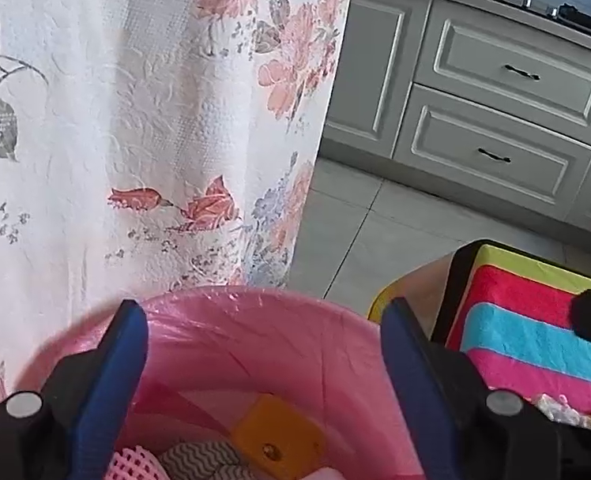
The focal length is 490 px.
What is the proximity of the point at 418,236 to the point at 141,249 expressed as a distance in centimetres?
144.9

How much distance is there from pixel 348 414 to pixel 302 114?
312 millimetres

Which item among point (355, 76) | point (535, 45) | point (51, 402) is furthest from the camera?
point (355, 76)

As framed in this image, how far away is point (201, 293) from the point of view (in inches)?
12.42

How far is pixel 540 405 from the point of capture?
1.094 feet

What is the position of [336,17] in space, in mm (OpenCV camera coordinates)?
(50, -250, 511)

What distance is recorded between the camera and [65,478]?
0.066 metres

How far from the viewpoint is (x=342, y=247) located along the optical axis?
1540mm

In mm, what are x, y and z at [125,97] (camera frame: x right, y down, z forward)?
(-88, -73, 234)

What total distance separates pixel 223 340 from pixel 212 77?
0.607ft

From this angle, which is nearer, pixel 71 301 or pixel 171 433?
pixel 71 301

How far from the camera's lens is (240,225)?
35.5 cm

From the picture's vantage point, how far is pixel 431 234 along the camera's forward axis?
168.1 cm

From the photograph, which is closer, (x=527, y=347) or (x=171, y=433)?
(x=171, y=433)

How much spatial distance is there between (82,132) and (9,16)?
0.249 feet

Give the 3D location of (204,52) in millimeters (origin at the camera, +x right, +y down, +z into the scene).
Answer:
(-48, -100, 243)

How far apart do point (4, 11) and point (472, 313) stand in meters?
0.457

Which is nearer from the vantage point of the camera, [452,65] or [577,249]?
[452,65]

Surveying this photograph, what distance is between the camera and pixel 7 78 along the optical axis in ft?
0.546

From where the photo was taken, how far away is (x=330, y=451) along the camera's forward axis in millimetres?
368

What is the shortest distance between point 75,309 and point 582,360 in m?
0.450

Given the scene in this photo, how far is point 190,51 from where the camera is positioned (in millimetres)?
239

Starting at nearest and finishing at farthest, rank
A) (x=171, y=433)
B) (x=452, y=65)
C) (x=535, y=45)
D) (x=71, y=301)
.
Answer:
(x=71, y=301)
(x=171, y=433)
(x=535, y=45)
(x=452, y=65)
